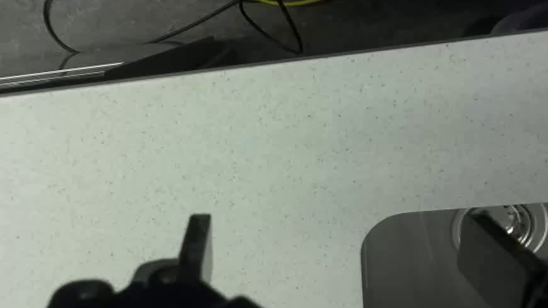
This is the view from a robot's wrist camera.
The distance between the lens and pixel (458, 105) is 417 mm.
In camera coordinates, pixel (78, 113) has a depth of 436 mm.
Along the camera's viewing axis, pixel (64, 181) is 457 mm out.
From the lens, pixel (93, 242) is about 475 mm away.
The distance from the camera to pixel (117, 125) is 438 mm.
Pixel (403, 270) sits 631 mm from the camera.
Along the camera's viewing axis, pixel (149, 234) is 469 mm out.
